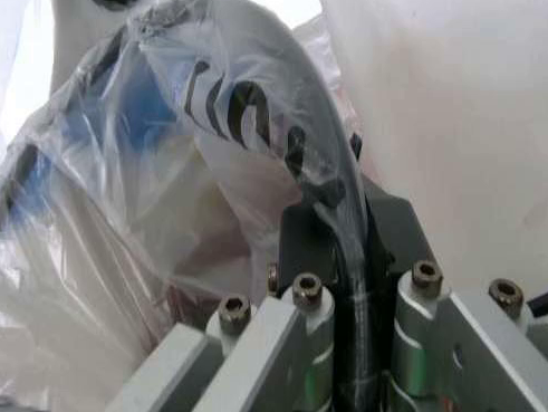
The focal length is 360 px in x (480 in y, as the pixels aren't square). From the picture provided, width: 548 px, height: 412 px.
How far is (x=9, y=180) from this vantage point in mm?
201

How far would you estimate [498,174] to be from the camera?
1.261 feet

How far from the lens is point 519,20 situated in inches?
12.81

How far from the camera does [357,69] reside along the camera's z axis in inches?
13.92

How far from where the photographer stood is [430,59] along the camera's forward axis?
13.54 inches

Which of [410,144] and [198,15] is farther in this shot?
[410,144]

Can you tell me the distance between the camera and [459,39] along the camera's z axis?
13.19 inches

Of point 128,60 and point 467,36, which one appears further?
point 467,36

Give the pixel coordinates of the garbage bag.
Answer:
(134,144)

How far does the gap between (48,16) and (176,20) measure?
0.24m

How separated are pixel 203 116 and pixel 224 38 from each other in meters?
0.02

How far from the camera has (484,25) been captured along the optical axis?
12.96 inches

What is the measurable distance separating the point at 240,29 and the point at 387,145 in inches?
11.46

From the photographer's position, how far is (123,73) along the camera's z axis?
0.16 meters

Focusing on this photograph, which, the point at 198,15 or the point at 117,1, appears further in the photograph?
the point at 117,1

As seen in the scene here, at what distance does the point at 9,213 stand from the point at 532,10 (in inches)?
16.81

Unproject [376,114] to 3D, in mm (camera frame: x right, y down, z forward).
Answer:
(107, -71, 369)

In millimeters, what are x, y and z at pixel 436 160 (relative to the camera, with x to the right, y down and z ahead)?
(177, -37, 382)
